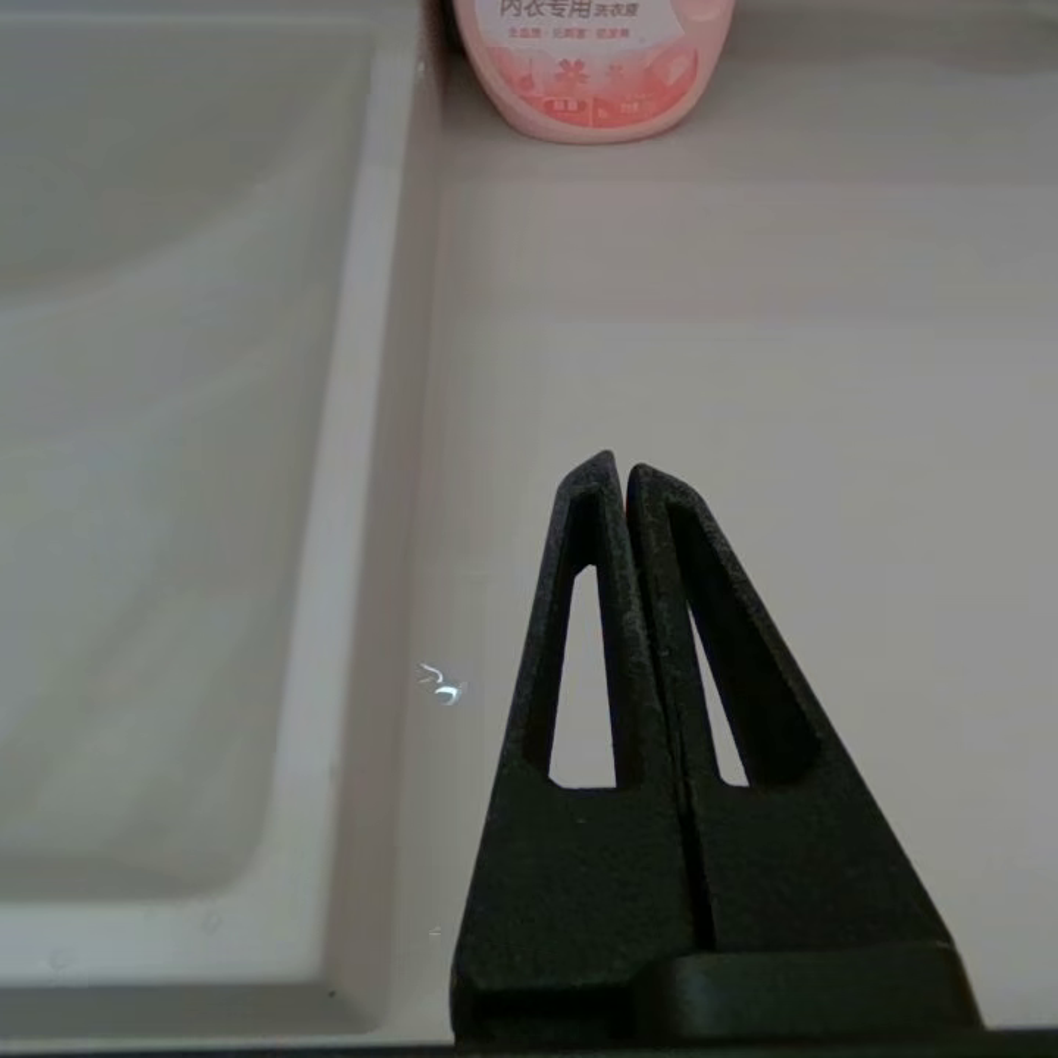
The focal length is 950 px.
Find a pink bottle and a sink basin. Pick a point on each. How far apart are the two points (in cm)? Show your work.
Pink bottle: at (594, 68), depth ≈ 36.6 cm
Sink basin: at (33, 225), depth ≈ 39.2 cm
Gap in the image plane ≈ 24.0 cm
Depth gap = 39.2 − 36.6 = 2.6 cm
Straight-line distance = √(gap in the image plane² + depth gap²) = √(24.0² + 2.6²) = 24.1 cm
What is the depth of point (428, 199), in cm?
35.0
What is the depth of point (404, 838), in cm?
25.6
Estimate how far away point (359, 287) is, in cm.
28.5
